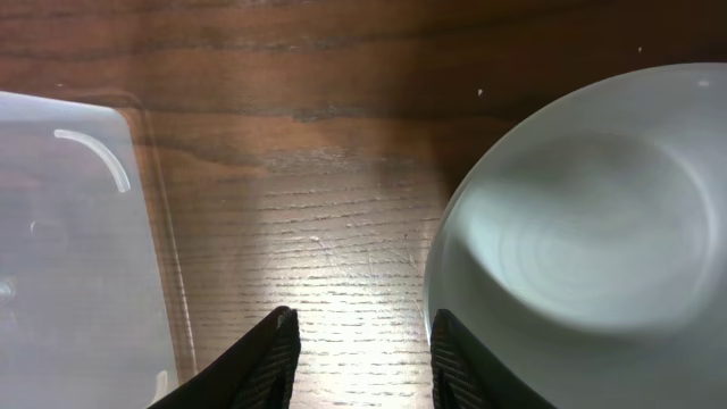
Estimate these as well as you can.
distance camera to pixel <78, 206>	167mm
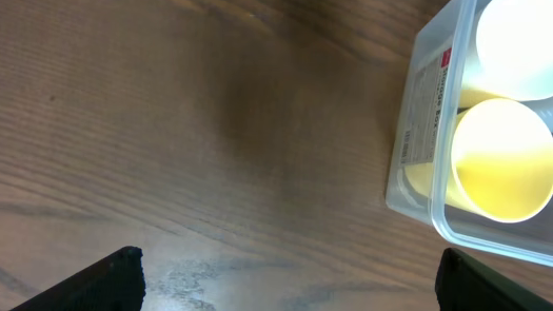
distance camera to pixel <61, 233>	263mm
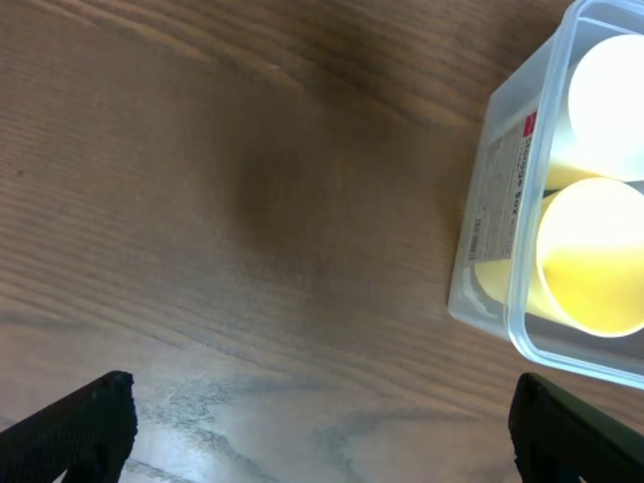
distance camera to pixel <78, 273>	260mm
